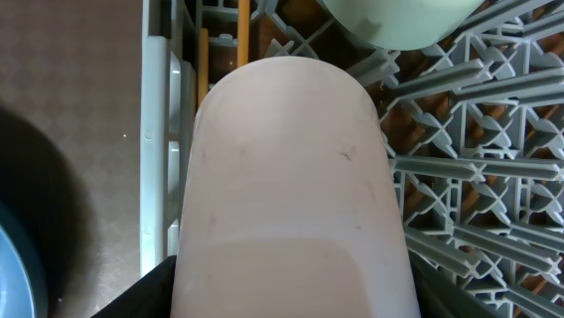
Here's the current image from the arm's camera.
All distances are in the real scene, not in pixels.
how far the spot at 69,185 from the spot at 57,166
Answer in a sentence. It comes to 0.6 inches.
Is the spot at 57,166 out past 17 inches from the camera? no
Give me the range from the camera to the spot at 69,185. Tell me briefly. 8.5 inches from the camera.
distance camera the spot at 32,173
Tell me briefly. 8.4 inches from the camera.
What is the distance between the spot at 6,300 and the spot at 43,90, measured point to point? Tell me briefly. 5.5 inches
